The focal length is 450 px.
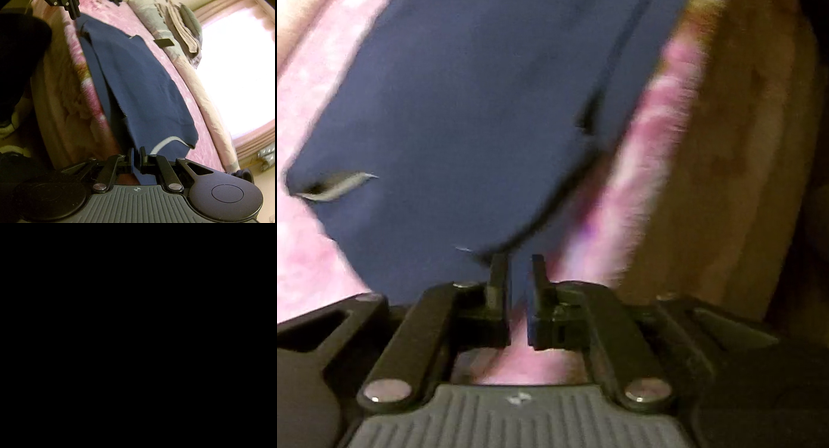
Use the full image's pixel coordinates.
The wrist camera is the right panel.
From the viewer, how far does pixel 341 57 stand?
0.50 metres

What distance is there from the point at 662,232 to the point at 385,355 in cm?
15.1

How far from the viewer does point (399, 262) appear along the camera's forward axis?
24.5 cm

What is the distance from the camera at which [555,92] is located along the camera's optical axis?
0.22 meters

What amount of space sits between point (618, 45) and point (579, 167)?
7.0 cm

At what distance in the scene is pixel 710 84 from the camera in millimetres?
207

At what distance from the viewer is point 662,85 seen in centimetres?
19.6

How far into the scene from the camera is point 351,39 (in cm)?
50.4

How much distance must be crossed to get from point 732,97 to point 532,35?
123 mm

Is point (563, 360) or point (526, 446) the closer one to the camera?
point (526, 446)

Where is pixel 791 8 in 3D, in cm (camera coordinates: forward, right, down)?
(28.3, 19.3, -16.1)

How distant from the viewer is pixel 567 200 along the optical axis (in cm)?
19.8

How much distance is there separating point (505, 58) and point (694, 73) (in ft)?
0.37

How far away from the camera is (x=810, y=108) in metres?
0.33

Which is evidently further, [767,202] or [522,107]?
[767,202]

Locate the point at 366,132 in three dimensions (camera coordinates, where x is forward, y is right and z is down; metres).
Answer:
(0.292, -0.133, -0.064)
